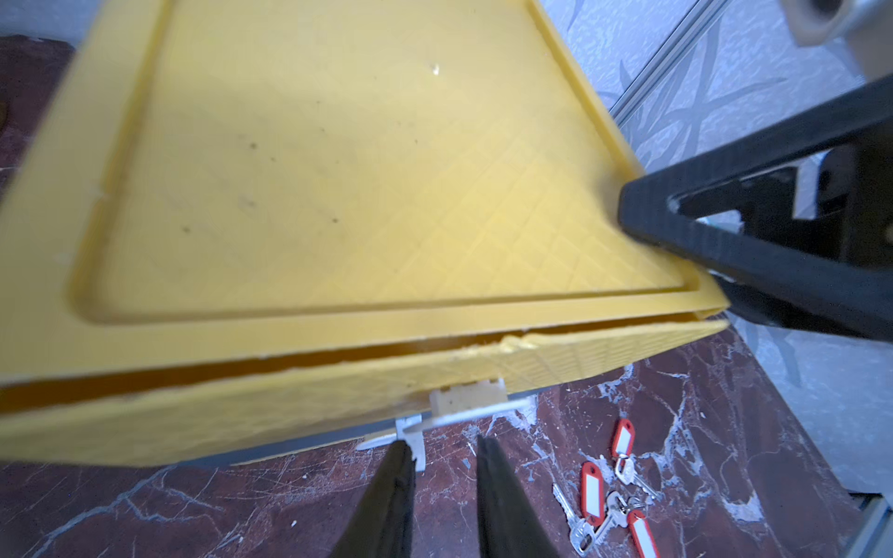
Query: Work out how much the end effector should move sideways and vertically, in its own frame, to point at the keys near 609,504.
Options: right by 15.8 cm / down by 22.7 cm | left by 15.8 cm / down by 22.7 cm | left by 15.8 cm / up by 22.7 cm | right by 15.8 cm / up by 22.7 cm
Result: right by 15.8 cm / down by 22.7 cm
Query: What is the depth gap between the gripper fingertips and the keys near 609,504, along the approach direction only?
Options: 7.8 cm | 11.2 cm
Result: 11.2 cm
